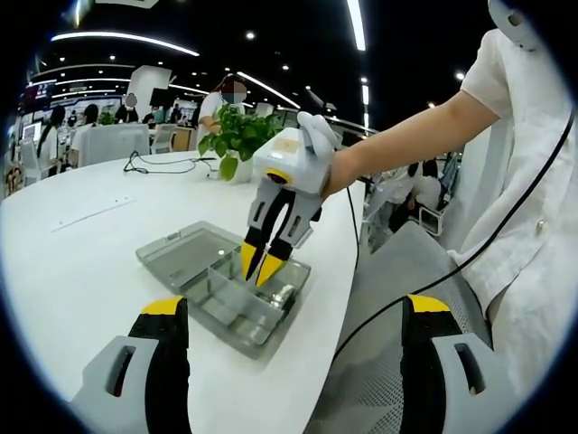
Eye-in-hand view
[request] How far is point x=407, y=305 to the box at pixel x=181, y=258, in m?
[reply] Approx. 0.289m.
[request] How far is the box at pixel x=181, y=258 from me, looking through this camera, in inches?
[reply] Approx. 9.8in.
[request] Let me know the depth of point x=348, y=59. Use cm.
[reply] Approx. 283.6cm.
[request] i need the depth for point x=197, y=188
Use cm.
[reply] Approx. 57.1cm.
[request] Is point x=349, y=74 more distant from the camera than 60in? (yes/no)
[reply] Yes.
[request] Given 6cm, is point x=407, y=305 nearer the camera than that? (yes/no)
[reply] No.
